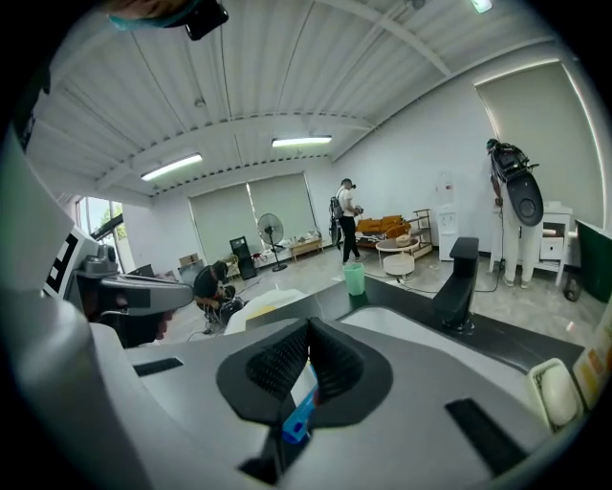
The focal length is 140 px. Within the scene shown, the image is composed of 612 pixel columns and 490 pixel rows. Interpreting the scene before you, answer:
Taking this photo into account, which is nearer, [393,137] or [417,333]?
[417,333]

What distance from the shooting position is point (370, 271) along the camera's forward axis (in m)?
2.39

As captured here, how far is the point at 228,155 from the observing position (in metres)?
2.86

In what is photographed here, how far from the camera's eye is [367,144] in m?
3.12

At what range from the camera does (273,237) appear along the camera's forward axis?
385.5cm

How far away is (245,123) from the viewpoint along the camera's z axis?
1.90 m

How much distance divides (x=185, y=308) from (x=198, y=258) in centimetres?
163.5

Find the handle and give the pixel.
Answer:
(297,420)

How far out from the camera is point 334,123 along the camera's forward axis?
2.39 m

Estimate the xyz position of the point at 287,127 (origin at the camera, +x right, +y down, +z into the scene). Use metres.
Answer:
(-0.423, -2.187, 2.199)

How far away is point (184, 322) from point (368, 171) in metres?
5.31

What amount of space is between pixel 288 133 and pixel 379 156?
2183 millimetres

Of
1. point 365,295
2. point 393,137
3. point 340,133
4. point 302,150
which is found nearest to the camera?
point 365,295

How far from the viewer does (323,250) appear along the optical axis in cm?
461.2

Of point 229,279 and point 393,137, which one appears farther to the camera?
point 229,279

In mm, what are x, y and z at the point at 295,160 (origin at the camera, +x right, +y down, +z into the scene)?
(-505, -2841, 4317)

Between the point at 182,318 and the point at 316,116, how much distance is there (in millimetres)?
4710

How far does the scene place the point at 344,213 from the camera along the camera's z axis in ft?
8.37
